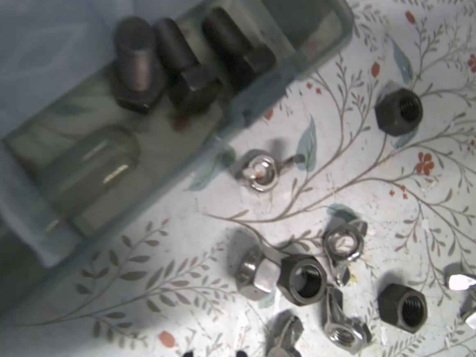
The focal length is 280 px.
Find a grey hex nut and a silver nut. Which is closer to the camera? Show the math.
Grey hex nut: at (400, 301), depth ≈ 15.9 cm
Silver nut: at (258, 270), depth ≈ 12.8 cm
Comparison: 12.8 < 15.9
Answer: silver nut
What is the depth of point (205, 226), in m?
0.147
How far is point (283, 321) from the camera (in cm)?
15.4
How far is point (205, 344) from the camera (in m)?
0.143
